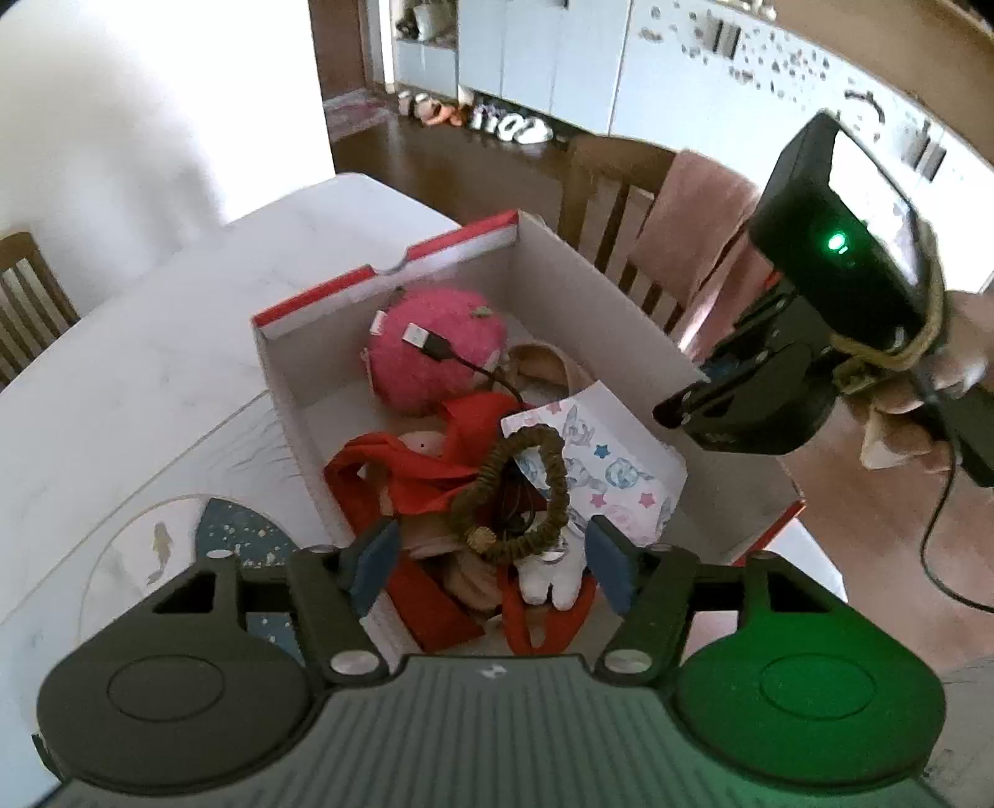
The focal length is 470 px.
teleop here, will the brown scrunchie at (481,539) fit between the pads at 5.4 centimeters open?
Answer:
No.
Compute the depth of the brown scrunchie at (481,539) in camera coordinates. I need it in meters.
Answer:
0.238 meters.
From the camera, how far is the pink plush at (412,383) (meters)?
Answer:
0.283 meters.
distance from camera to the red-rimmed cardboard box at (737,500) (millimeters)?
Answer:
262 millimeters.
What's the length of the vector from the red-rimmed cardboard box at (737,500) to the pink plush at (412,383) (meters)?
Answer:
0.217 meters.
